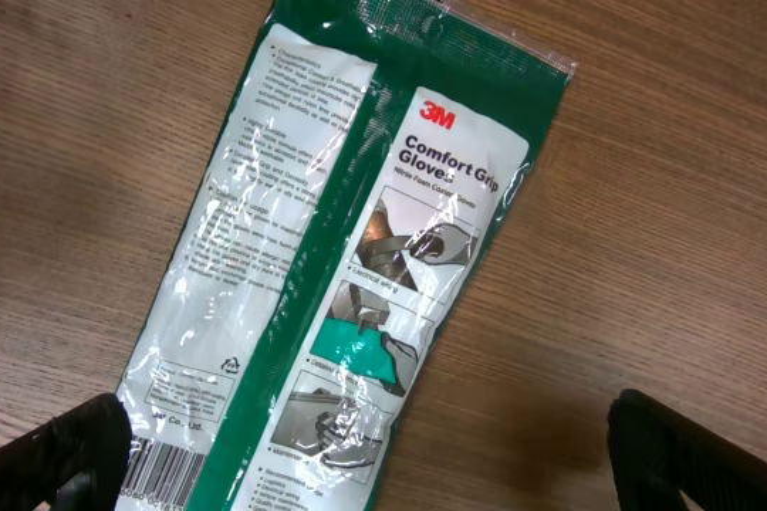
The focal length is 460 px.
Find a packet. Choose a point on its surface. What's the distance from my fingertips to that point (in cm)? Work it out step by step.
Where the fingertips would meet: pixel (367, 419), depth ≈ 9.5 cm
Packet: pixel (395, 105), depth ≈ 20.7 cm
Ahead = object depth - fingertip depth = 20.7 - 9.5 = 11.2 cm
Right of the fingertips ≈ 1.2 cm
Down from the fingertips ≈ -10.1 cm
Straight-line distance = √(ahead² + right² + down²) = √(11.2² + 1.2² + (-10.1)²) = 15.1 cm
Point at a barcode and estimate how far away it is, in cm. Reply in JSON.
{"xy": [165, 467], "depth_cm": 21.3}
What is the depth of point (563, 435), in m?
0.24
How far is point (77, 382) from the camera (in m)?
0.22
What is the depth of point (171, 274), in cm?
20.8
